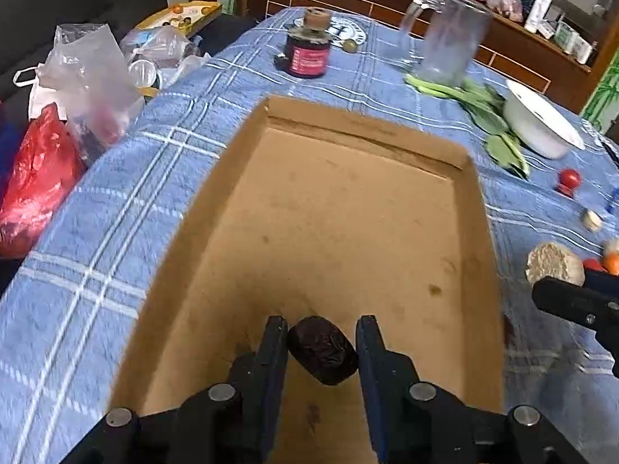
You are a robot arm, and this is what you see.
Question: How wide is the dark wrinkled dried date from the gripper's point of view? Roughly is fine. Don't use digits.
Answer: Two centimetres

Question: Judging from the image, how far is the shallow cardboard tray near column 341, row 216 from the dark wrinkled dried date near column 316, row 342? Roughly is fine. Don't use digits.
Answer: Seventeen centimetres

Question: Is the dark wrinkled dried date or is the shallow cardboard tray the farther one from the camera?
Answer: The shallow cardboard tray

